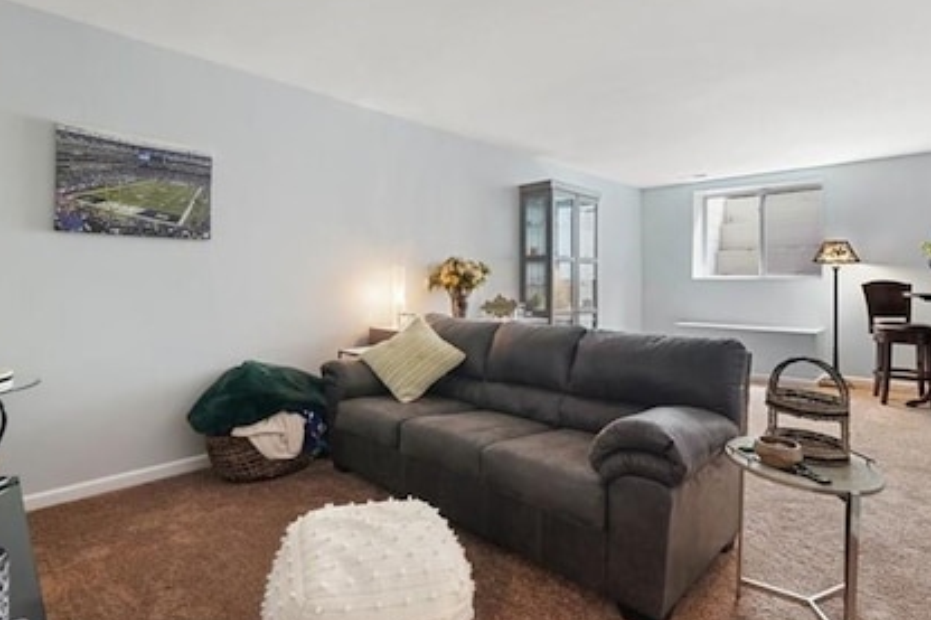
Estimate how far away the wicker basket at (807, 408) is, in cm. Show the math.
Edge pixels: (807, 357), (808, 461)
Physical size ≈ 33.2 cm
Size in the image = √((808 − 807)² + (461 − 357)²) = 104 px
Focal length ≈ 550 px
Depth = focal length × physical size ÷ size in the image = 550 × 33.2 ÷ 104 = 175.6 cm
